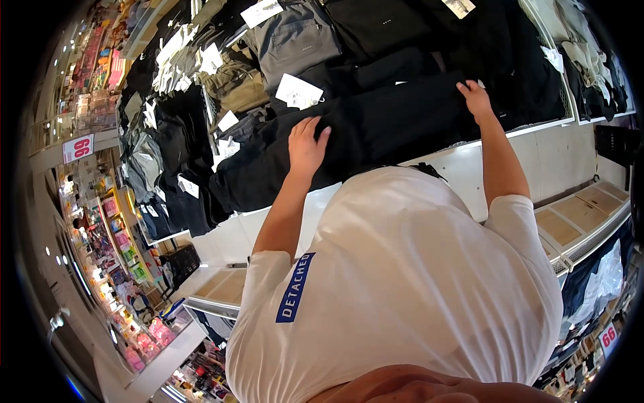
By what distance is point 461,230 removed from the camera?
239 mm

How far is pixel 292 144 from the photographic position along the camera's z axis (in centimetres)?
49.5

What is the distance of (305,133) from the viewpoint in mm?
475

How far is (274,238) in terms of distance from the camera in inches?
16.67

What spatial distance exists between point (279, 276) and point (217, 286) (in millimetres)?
1660

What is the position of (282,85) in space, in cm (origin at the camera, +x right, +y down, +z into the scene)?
(-13.5, -31.0, 49.7)

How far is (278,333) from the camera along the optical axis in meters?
0.208

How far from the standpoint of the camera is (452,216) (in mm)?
267

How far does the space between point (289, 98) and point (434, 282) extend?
1.783ft

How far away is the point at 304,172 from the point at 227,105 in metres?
0.547

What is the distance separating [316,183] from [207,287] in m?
1.733

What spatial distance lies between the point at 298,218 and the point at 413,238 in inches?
11.33

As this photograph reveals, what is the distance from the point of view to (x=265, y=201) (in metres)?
0.663

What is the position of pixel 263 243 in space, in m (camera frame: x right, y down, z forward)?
(-0.150, 0.097, 0.427)

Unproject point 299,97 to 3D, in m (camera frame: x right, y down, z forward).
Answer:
(-0.089, -0.277, 0.515)

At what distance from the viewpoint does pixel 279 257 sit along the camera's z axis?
40.3 cm

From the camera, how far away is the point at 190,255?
2.059m

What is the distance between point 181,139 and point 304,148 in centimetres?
61.9
